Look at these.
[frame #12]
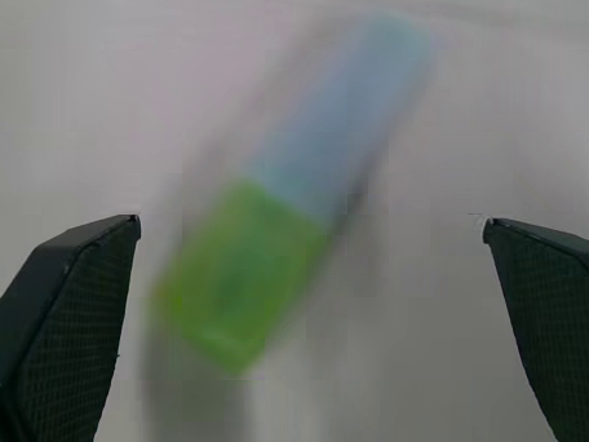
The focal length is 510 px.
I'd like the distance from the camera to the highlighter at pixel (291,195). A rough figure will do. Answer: approx. 137 mm
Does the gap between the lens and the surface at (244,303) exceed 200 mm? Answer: no
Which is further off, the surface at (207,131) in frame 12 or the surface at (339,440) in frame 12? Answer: the surface at (207,131) in frame 12
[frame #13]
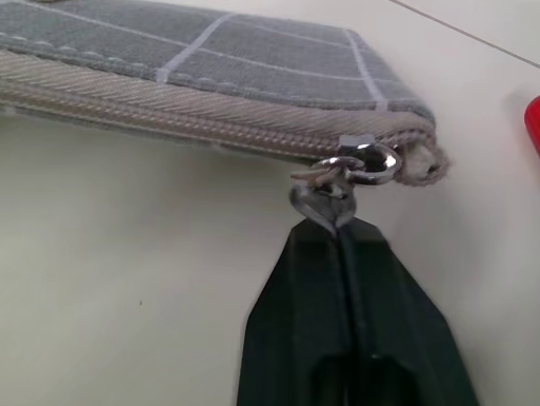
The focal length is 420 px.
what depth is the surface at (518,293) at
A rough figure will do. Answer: approx. 115 mm
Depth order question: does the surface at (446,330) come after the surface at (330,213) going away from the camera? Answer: no
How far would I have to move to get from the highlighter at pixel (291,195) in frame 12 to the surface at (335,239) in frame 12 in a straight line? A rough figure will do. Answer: approx. 16 mm
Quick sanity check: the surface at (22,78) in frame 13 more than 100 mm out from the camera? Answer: no
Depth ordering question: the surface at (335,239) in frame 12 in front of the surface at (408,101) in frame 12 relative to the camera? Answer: yes
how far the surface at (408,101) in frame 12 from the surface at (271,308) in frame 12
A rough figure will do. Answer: approx. 81 mm
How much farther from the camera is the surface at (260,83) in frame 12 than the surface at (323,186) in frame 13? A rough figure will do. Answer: 70 mm
